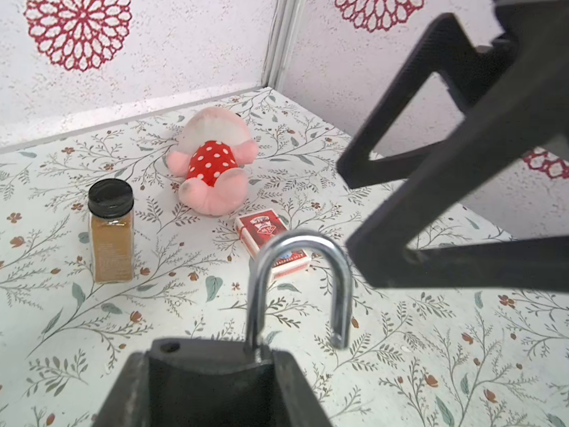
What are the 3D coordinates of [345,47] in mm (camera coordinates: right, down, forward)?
(120, -326, 739)

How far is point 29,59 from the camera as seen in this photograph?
446 mm

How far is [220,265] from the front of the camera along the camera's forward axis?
1.389ft

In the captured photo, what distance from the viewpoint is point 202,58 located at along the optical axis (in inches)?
27.32

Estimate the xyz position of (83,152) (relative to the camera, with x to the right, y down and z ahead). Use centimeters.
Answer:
(-31.7, -8.9, 49.3)

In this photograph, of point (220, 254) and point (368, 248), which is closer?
point (368, 248)

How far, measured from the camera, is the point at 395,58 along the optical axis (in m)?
0.692

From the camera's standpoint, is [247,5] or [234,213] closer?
[234,213]

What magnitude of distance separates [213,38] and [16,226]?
509mm

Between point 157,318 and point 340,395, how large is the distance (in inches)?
7.35

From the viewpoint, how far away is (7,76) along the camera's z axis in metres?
0.436

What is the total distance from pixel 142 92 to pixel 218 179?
0.328m

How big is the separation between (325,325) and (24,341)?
30.2 cm

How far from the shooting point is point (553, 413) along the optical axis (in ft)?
1.397

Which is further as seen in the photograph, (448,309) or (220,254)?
(448,309)

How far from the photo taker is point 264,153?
0.621m

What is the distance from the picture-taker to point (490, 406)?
40.8cm

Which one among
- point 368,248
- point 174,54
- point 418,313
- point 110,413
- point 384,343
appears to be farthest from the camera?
point 174,54

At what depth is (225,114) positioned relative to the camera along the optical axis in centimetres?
50.8

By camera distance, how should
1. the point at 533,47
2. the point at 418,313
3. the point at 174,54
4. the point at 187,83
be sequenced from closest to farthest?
the point at 533,47 < the point at 418,313 < the point at 174,54 < the point at 187,83

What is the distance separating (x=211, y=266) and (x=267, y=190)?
0.557ft

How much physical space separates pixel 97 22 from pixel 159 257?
382mm

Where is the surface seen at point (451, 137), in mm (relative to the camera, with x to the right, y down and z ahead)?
(41, -19, 100)
